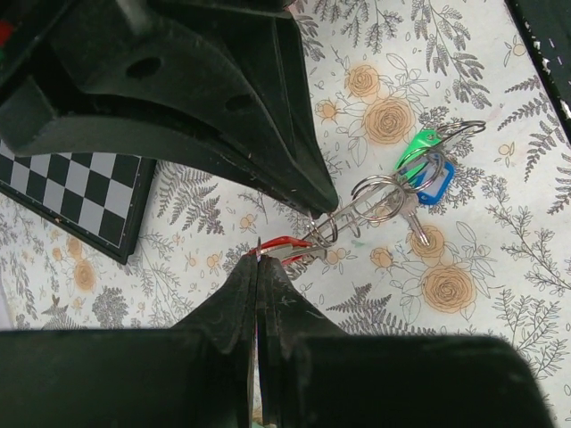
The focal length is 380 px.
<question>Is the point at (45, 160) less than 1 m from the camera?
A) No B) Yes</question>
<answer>B</answer>
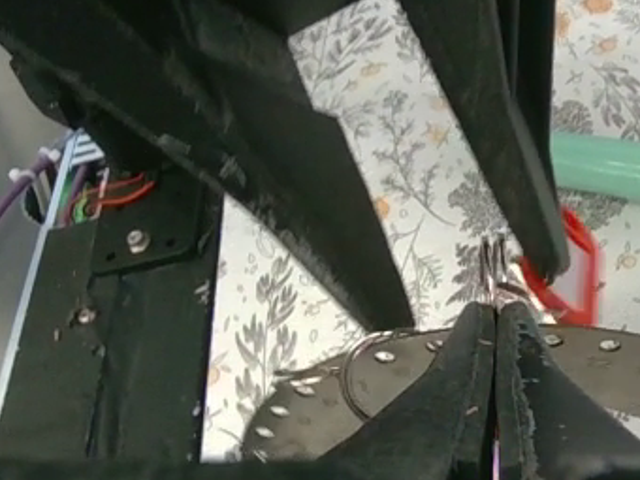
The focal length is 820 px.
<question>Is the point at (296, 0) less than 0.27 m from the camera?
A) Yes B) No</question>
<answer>A</answer>
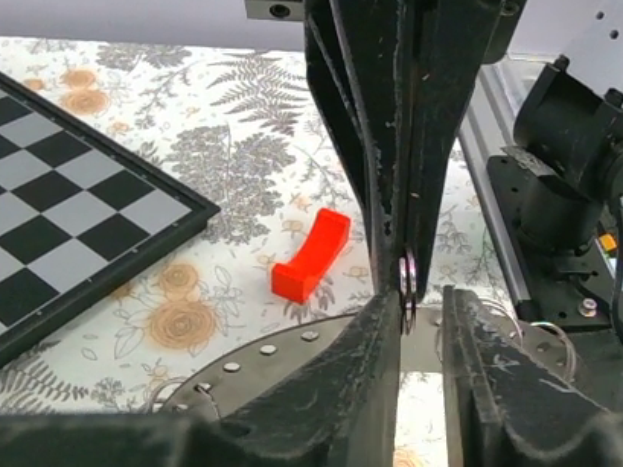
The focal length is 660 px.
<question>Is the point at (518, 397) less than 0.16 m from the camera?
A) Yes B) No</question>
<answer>A</answer>
